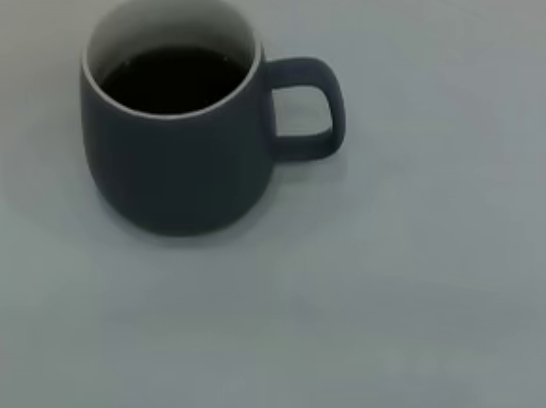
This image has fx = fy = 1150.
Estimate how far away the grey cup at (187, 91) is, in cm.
55.1
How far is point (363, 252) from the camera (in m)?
0.579
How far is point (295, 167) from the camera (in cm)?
60.6
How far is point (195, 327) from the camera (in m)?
0.556
